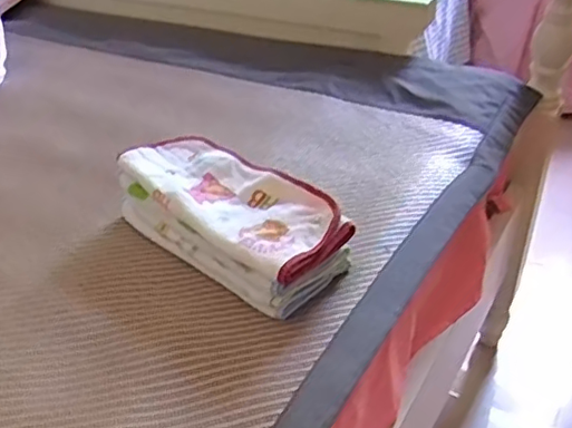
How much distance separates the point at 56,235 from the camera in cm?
73.5

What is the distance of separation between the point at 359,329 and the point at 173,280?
0.196m

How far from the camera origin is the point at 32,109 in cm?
96.5

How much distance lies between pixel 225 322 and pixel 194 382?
0.243 feet

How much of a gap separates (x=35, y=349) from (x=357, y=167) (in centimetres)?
44.4

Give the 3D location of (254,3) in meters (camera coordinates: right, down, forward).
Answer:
(-0.054, -0.364, 1.170)

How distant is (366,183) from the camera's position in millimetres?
824

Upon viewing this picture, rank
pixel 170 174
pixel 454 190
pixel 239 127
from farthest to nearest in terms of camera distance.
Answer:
pixel 239 127 > pixel 454 190 > pixel 170 174

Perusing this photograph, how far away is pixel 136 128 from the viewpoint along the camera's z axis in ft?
3.067

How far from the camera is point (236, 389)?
22.17 inches

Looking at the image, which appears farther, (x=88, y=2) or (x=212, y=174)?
(x=88, y=2)

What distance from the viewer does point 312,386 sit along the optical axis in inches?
21.70

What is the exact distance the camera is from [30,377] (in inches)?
22.79

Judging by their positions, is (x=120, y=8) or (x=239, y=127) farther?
(x=120, y=8)

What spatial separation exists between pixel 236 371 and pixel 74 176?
1.280ft

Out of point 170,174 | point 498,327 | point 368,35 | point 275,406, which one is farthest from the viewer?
point 498,327

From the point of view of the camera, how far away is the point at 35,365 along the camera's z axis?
592 mm

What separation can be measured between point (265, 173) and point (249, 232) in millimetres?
92

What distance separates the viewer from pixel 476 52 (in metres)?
1.942

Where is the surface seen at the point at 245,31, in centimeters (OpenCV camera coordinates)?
(-7.3, -32.8, 121.5)

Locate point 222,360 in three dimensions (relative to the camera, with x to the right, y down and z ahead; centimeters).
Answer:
(-5.6, 12.8, 58.7)

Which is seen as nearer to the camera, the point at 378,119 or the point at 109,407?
the point at 109,407

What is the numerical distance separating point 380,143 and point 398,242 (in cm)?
21.6
